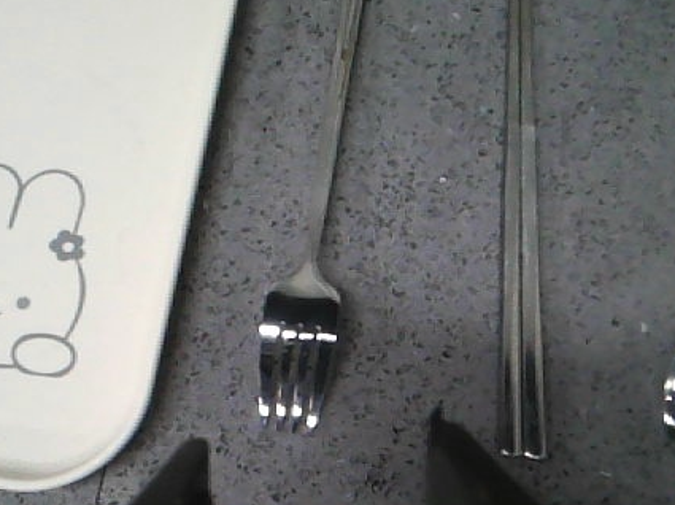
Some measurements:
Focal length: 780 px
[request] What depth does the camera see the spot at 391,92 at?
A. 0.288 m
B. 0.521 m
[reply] A.
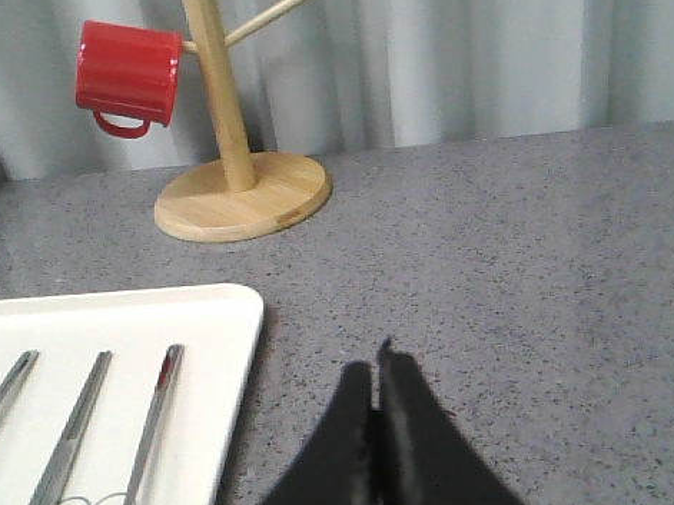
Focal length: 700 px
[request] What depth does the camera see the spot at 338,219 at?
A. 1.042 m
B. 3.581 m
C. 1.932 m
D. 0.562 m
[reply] D.
